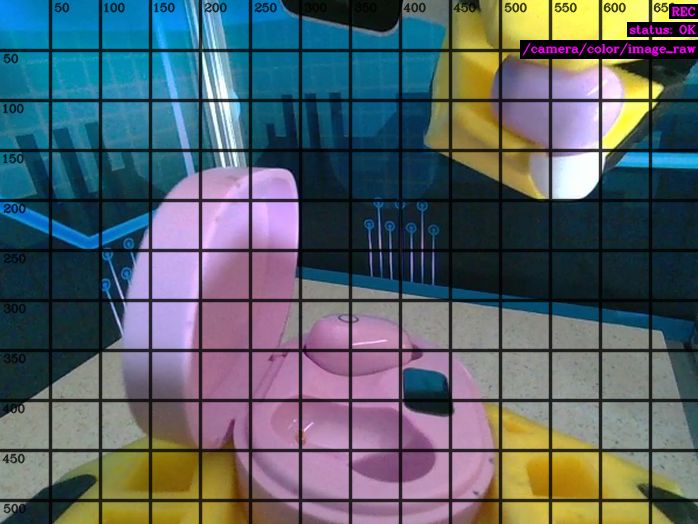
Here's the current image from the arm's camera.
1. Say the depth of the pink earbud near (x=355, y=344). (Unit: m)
0.084 metres
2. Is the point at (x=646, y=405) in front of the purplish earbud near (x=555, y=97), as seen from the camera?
No
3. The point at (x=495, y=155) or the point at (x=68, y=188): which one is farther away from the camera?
The point at (x=68, y=188)
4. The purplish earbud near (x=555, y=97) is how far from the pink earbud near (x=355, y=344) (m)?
0.053 metres
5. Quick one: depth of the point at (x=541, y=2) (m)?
0.067 metres
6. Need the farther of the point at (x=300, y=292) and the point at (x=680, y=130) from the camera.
The point at (x=300, y=292)
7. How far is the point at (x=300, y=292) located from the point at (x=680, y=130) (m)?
0.559 metres
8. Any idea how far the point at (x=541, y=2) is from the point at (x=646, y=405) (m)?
0.515 metres
